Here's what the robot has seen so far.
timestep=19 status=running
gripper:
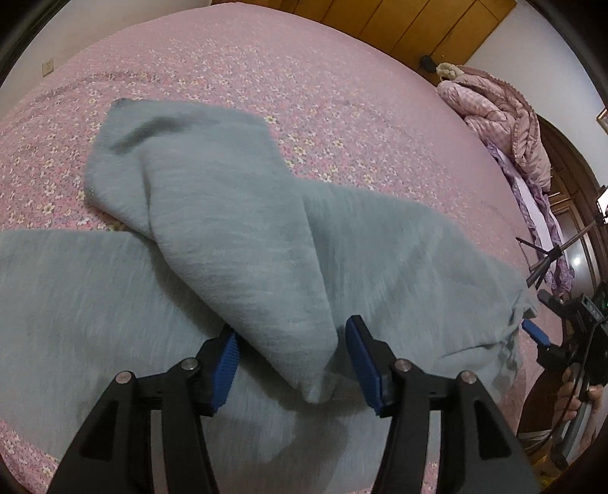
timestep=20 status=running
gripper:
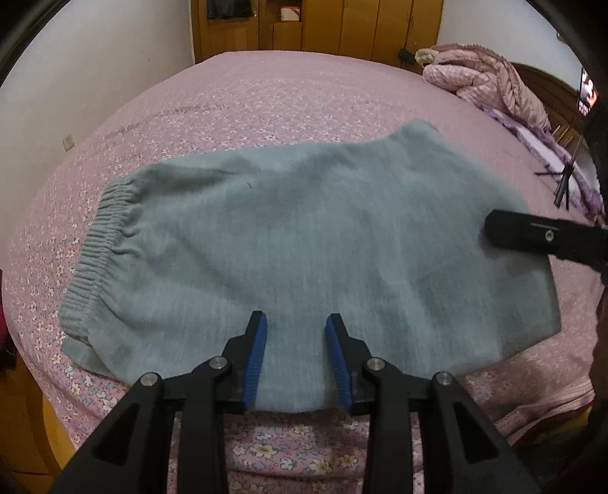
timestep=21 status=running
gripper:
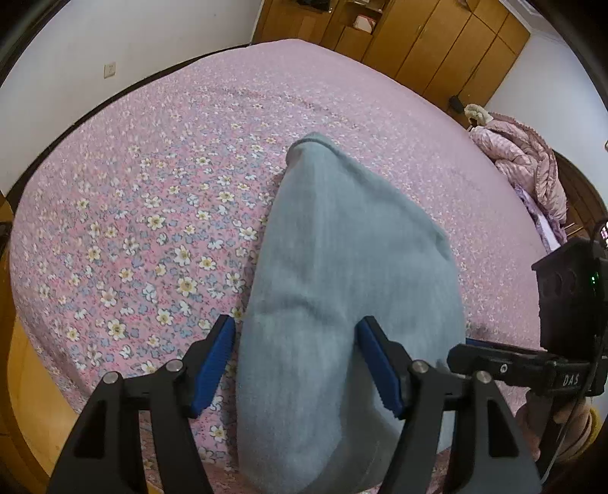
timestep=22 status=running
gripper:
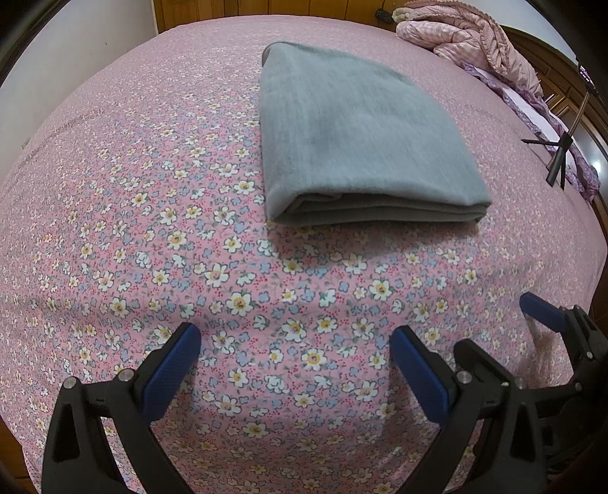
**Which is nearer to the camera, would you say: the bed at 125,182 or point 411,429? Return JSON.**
{"answer": "point 411,429"}

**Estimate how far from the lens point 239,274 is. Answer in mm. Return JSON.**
{"answer_mm": 111}

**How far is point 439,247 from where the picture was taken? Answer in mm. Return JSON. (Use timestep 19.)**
{"answer_mm": 188}

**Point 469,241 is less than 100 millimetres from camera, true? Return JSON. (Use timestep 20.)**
{"answer": false}

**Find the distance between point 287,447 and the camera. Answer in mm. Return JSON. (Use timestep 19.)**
{"answer_mm": 94}

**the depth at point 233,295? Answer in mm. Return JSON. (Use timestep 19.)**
{"answer_mm": 94}

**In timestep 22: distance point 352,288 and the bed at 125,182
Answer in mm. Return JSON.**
{"answer_mm": 167}

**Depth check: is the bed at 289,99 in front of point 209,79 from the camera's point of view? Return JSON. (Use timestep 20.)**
{"answer": true}

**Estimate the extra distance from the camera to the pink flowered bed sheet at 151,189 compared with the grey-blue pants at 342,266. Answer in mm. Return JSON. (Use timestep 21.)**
{"answer_mm": 24}

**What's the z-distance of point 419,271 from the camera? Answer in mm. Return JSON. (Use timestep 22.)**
{"answer_mm": 118}

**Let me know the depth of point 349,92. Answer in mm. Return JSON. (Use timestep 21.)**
{"answer_mm": 403}

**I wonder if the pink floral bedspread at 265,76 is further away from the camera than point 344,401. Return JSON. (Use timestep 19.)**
{"answer": true}

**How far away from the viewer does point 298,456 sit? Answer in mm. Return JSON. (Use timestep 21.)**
{"answer_mm": 69}

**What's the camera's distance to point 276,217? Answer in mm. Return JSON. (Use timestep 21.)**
{"answer_mm": 124}

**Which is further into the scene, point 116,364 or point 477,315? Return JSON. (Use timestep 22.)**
{"answer": "point 477,315"}

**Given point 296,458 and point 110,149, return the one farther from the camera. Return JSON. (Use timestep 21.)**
{"answer": "point 110,149"}

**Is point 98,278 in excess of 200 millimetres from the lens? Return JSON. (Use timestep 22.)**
{"answer": false}

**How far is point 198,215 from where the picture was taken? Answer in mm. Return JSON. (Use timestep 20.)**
{"answer_mm": 136}

